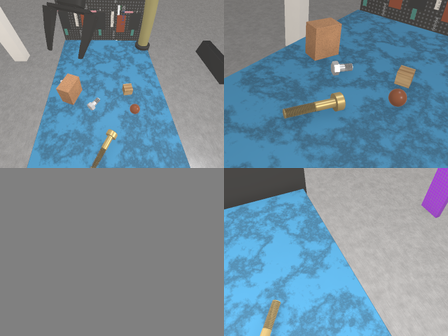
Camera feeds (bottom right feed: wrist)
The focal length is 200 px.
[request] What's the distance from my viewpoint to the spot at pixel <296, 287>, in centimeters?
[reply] 48.2
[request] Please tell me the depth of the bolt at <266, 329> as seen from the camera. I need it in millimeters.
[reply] 392
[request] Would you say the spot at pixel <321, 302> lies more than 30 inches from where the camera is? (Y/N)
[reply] N
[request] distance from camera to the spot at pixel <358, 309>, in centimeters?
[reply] 45.1
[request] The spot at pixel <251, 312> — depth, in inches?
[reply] 17.3
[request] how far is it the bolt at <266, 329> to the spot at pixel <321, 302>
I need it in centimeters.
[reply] 13.2
